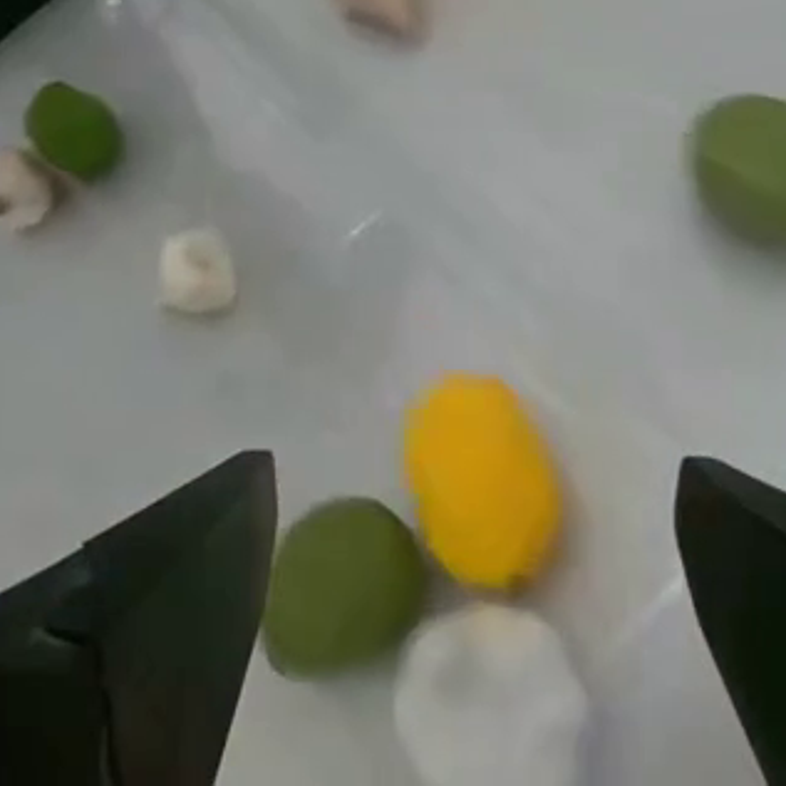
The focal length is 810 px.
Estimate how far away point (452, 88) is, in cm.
36.0
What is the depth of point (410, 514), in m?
0.283
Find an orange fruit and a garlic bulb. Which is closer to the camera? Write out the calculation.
Orange fruit: at (477, 482), depth ≈ 23.7 cm
Garlic bulb: at (484, 685), depth ≈ 21.1 cm
Comparison: 21.1 < 23.7
Closer to the camera: garlic bulb
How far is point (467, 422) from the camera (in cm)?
24.7
